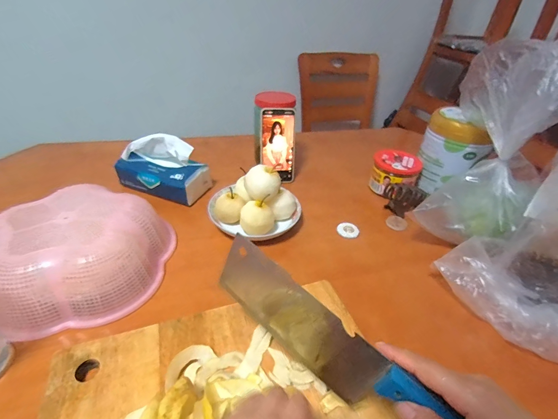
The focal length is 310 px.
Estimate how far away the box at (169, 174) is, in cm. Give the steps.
Edge pixels: (120, 155), (212, 184)
Real size parallel to the image plane ~ 19.9 cm
Apparent size = sqrt((212 - 120)**2 + (184 - 155)**2) = 96 px
Distance from the camera = focal length * real size / apparent size = 310 * 19.9 / 96 = 64.3 cm
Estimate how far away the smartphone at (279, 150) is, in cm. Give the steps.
Edge pixels: (284, 108), (283, 182)
Real size parallel to the image plane ~ 16.8 cm
Apparent size = sqrt((284 - 283)**2 + (182 - 108)**2) = 74 px
Distance from the camera = focal length * real size / apparent size = 310 * 16.8 / 74 = 70.4 cm
